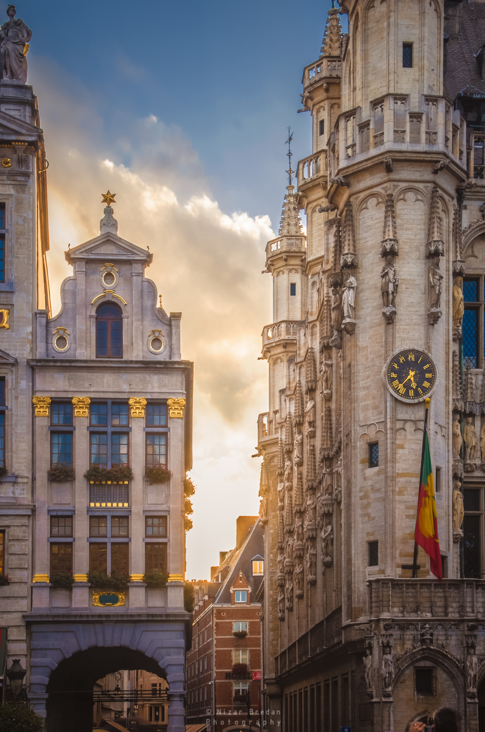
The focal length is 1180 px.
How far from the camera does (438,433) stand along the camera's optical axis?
40.7 metres

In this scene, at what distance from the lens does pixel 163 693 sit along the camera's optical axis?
46500 mm

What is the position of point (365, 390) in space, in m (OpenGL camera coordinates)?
(4.28, -0.84, -41.31)

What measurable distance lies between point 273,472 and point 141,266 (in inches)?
1344

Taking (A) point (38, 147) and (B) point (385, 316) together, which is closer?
(B) point (385, 316)

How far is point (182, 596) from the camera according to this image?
146ft

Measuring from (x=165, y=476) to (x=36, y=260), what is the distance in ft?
36.3

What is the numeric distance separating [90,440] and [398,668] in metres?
15.8

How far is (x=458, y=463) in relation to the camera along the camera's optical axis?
41781 mm

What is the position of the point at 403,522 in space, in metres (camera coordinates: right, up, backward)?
(5.34, -5.17, -39.12)

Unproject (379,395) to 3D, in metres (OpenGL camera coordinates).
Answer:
(4.71, -1.00, -40.75)

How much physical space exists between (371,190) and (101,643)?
1943cm

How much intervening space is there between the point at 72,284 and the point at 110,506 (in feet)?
30.1

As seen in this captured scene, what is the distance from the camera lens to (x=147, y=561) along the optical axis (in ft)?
148

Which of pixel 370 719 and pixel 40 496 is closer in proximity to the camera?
pixel 370 719

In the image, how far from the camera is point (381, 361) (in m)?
40.9

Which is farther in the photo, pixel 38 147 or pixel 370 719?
pixel 38 147

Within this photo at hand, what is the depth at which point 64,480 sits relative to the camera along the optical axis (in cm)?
4547

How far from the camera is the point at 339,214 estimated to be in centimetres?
4525

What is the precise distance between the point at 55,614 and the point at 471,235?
21072 mm

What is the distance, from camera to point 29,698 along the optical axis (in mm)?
42812
